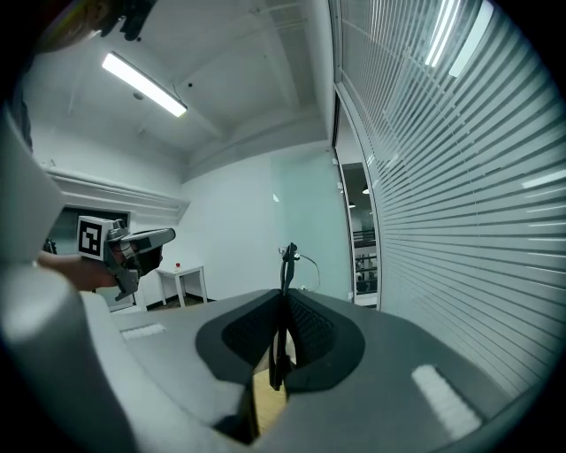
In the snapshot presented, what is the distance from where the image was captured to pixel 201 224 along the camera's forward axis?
86.21 inches

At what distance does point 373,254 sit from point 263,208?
1723 mm

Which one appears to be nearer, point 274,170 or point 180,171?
point 274,170

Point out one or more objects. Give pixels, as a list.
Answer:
- glasses [285,265]

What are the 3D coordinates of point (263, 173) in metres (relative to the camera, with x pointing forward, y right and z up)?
(1.872, -0.304, 0.740)

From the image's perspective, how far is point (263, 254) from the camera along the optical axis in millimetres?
1827

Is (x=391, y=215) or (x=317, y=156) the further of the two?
(x=317, y=156)

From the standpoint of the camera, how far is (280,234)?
1.761m

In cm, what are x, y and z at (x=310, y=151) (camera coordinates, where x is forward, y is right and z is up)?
(167.8, 35.6, 99.3)

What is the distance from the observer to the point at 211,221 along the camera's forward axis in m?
2.115

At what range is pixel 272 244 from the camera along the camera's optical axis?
179.5 centimetres

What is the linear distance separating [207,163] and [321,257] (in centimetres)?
265.7

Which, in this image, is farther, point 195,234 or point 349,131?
point 195,234

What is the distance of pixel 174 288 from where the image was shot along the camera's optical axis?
2131 mm

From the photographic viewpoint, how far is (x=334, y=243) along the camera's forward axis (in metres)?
1.571

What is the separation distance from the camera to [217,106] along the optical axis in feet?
5.379

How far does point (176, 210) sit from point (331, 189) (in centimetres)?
302.9

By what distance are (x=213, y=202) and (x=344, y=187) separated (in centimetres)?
204.7
